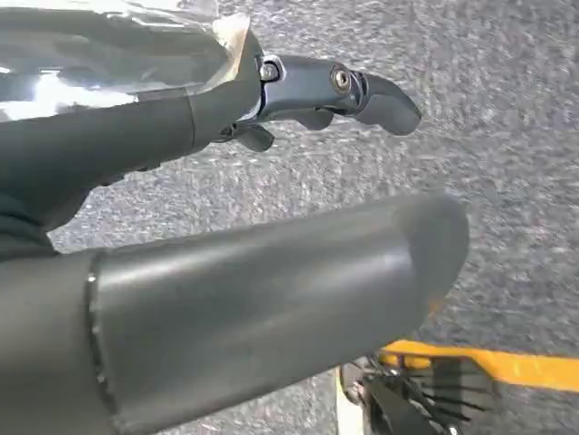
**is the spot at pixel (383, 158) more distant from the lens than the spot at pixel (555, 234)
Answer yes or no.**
Yes

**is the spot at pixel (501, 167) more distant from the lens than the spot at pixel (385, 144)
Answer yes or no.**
No

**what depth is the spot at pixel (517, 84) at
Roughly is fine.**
25 cm

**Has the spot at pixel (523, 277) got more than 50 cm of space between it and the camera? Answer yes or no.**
No

